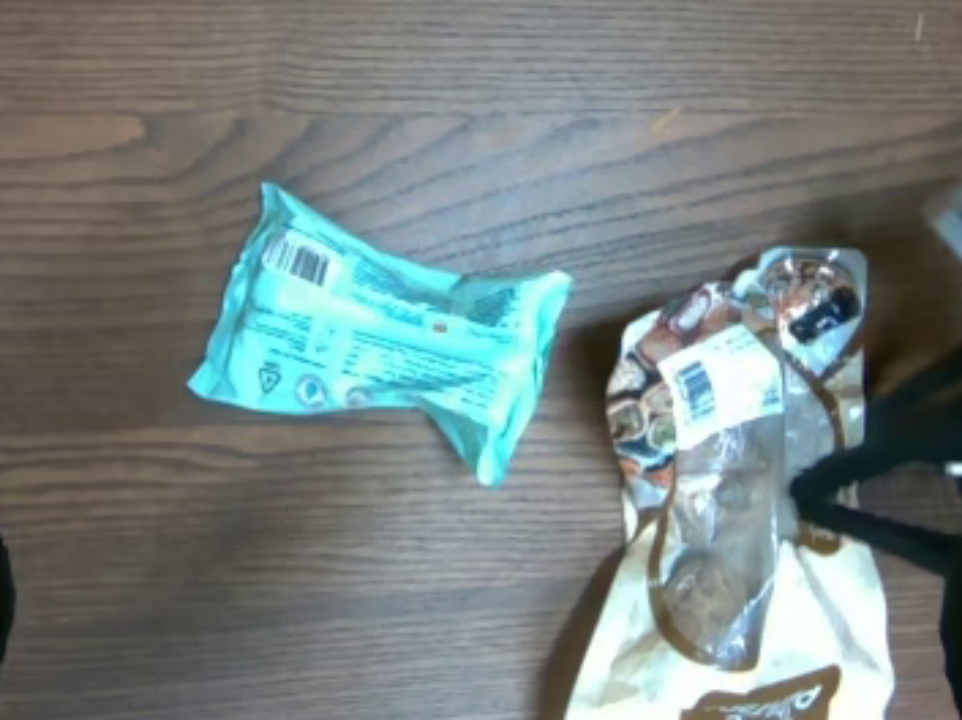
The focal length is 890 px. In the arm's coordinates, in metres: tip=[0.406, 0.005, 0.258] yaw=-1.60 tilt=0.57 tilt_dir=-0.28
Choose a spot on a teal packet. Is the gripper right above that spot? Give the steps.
Teal packet: pixel (355, 331)
Spot straight below the gripper: (359, 405)
Error right in the image: about -0.002 m
Error up in the image: about 0.028 m
Image right, in the arm's axes = (cos(yaw), sin(yaw)) = (cos(-1.60), sin(-1.60)) = (-0.029, -1.000)
Image up, in the arm's axes = (-sin(yaw), cos(yaw)) = (1.000, -0.029)
Move = error right * image right + error up * image up = -0.002 * (-0.029, -1.000) + 0.028 * (1.000, -0.029) = (0.028, 0.001) m
New position = tip + move = (0.406, 0.005) + (0.028, 0.001) = (0.434, 0.006) m
Length of the move = sqrt(0.028^2 + 0.001^2) = 0.028 m
Lined up (within 0.02 m)? 0.028 >= 0.02, so no
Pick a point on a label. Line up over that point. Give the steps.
Label: pixel (723, 372)
Spot straight below the gripper: (359, 405)
Error right in the image: about 0.138 m
Error up in the image: about 0.014 m
Image right, in the arm's axes = (cos(yaw), sin(yaw)) = (cos(-1.60), sin(-1.60)) = (-0.029, -1.000)
Image up, in the arm's axes = (-sin(yaw), cos(yaw)) = (1.000, -0.029)
Move = error right * image right + error up * image up = 0.138 * (-0.029, -1.000) + 0.014 * (1.000, -0.029) = (0.010, -0.138) m
New position = tip + move = (0.406, 0.005) + (0.010, -0.138) = (0.416, -0.133) m
Length of the move = sqrt(0.010^2 + (-0.138)^2) = 0.138 m
Lined up before the move (within 0.02 m)? 0.138 >= 0.02, so no
